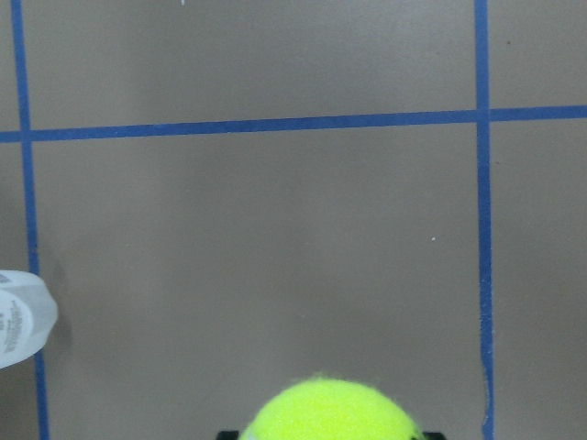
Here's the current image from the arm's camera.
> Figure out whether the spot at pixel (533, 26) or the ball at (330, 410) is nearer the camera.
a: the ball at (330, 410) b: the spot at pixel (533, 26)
a: the ball at (330, 410)
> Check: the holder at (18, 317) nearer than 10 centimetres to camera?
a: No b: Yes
a: No
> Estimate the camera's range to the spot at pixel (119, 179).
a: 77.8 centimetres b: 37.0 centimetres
b: 37.0 centimetres
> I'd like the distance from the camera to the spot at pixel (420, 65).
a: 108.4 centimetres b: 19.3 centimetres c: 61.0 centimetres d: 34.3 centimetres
d: 34.3 centimetres
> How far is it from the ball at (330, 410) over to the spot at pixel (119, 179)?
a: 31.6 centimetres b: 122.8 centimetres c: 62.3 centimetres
a: 31.6 centimetres
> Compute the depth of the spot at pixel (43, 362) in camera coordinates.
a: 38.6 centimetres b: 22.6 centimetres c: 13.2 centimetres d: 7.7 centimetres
a: 38.6 centimetres
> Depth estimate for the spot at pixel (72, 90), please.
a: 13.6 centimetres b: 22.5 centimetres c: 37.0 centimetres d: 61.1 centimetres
c: 37.0 centimetres
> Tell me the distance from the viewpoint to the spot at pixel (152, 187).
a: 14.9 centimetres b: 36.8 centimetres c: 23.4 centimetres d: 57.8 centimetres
b: 36.8 centimetres
